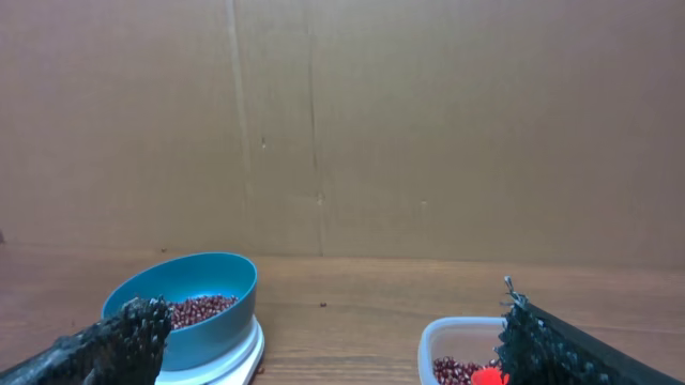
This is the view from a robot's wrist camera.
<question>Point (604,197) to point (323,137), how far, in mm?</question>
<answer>470 mm</answer>
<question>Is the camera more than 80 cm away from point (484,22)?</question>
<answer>No</answer>
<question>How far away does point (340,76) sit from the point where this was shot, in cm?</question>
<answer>58.5 cm</answer>
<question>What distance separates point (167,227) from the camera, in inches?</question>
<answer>29.0 in</answer>
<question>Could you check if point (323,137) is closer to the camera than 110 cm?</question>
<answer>Yes</answer>
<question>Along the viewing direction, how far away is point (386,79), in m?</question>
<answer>0.572 m</answer>
